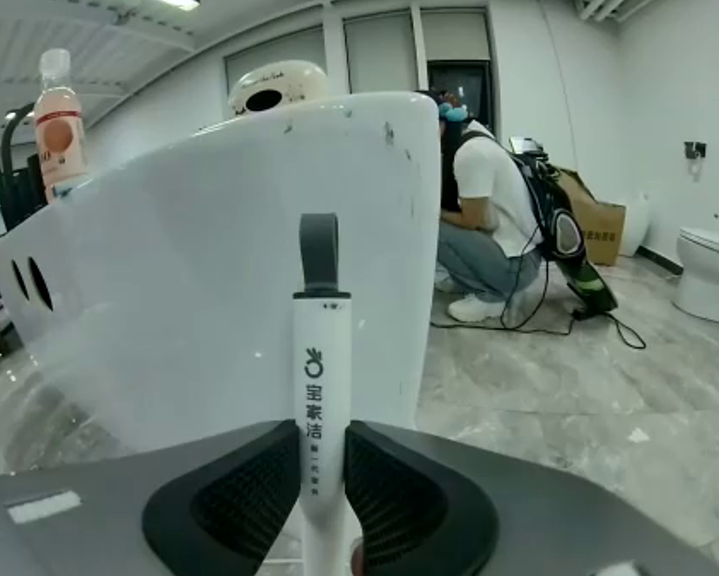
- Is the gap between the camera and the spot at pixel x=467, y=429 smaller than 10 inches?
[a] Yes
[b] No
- [b]
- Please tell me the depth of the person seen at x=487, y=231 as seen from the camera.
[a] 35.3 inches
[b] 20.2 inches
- [a]
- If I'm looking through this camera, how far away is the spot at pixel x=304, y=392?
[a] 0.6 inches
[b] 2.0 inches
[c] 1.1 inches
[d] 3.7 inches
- [d]
